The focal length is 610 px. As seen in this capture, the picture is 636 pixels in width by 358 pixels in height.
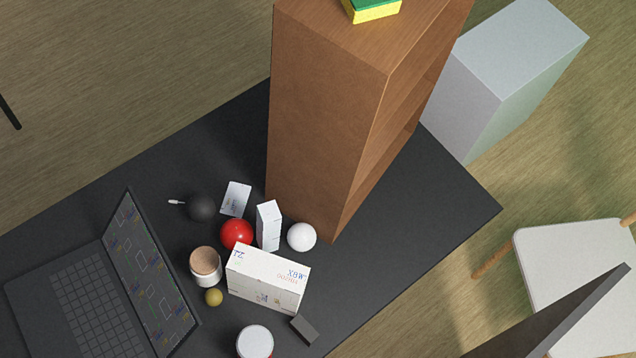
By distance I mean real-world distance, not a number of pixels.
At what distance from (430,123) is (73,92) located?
153.0 cm

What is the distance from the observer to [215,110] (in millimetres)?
1547

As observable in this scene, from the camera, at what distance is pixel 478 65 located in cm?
213.2

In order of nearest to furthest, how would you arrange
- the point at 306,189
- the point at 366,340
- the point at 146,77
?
the point at 306,189 → the point at 366,340 → the point at 146,77

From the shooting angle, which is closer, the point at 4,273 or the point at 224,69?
the point at 4,273

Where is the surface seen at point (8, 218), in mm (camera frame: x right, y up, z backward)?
(-1194, -152, -2338)

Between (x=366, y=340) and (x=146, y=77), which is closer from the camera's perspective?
(x=366, y=340)

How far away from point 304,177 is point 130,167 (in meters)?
0.486

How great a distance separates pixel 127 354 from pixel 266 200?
45.6 centimetres

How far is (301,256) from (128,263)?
381mm

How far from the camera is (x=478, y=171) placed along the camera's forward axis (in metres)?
2.632

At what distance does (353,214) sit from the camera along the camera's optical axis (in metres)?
1.450

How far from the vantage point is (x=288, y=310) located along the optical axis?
1298 mm

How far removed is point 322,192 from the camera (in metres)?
1.222

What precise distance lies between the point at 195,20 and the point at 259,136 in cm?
152.2

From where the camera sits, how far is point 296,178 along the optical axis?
1246 mm

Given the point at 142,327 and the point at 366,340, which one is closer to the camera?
the point at 142,327

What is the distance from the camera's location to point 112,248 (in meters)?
1.319

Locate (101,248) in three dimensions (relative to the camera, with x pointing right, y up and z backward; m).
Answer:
(-0.481, -0.154, -1.348)

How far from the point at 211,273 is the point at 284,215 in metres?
0.248

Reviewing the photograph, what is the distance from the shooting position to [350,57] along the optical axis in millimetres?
834

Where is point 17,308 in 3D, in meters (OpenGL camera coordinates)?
(-0.632, -0.273, -1.274)

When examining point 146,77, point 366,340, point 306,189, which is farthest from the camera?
point 146,77
